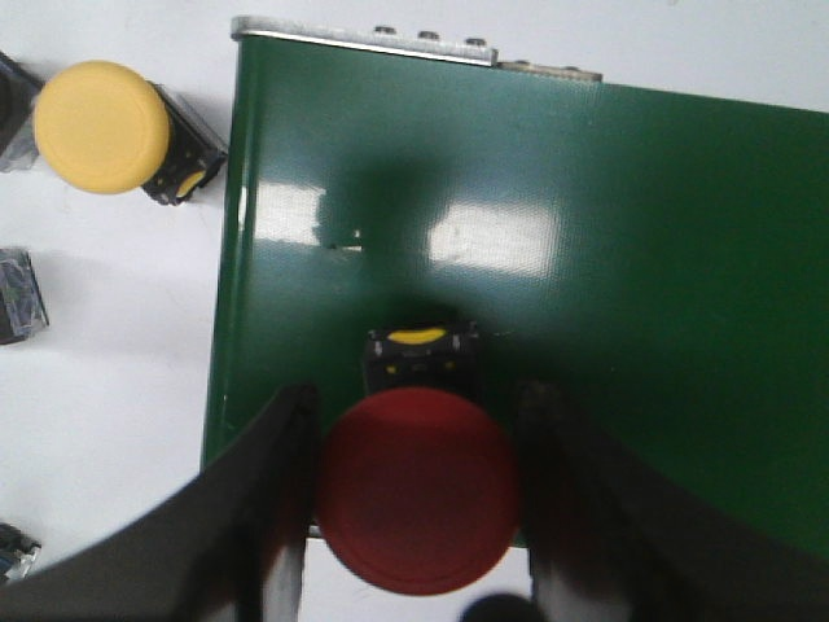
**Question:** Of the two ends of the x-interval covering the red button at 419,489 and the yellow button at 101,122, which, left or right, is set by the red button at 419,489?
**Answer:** right

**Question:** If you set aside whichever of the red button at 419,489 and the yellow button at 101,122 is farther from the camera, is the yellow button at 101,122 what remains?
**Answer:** no

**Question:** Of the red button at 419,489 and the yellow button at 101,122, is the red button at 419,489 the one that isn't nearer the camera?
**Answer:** no

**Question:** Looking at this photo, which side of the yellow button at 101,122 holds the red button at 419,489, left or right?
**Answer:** right

